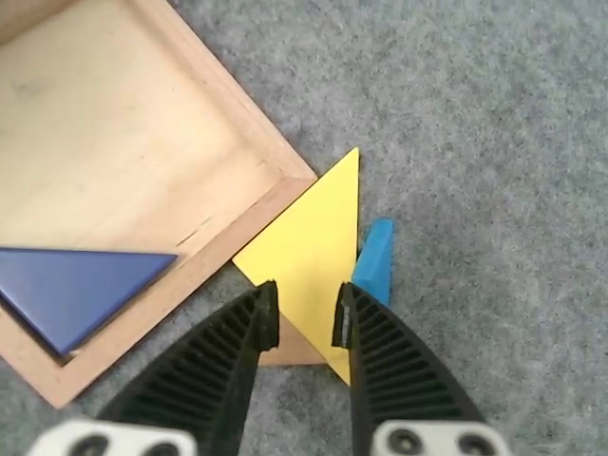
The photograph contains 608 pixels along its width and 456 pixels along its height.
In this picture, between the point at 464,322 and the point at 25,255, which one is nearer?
the point at 25,255

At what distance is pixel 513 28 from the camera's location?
22.0 centimetres

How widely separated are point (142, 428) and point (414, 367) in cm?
5.6

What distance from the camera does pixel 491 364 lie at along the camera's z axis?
7.51 inches

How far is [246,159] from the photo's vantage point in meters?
0.172

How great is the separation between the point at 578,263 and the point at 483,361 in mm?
72

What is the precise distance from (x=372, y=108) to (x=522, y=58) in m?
0.090

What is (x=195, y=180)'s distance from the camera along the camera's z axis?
0.166 m

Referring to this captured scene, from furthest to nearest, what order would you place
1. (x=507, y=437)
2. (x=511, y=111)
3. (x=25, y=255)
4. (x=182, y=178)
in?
(x=511, y=111) > (x=507, y=437) > (x=182, y=178) > (x=25, y=255)

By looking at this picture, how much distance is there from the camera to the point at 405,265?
0.187 m

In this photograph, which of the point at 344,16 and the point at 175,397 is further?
the point at 344,16

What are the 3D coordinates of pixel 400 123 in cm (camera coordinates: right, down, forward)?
(3.9, -4.8, 19.5)

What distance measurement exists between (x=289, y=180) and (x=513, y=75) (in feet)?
0.432

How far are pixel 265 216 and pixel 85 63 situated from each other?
0.088 m

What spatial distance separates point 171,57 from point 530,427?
21.8cm

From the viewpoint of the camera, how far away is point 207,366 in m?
0.095

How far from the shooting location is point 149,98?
0.165 m

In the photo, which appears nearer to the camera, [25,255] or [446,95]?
[25,255]

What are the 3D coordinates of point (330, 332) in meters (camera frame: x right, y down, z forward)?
(0.006, 0.041, 0.168)

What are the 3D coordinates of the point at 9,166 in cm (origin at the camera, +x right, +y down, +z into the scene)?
(-10.6, -2.2, 15.0)

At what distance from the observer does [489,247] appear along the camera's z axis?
19.9 centimetres

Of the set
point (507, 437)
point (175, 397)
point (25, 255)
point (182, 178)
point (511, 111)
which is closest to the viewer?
point (175, 397)

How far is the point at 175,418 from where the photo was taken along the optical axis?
8.0 cm
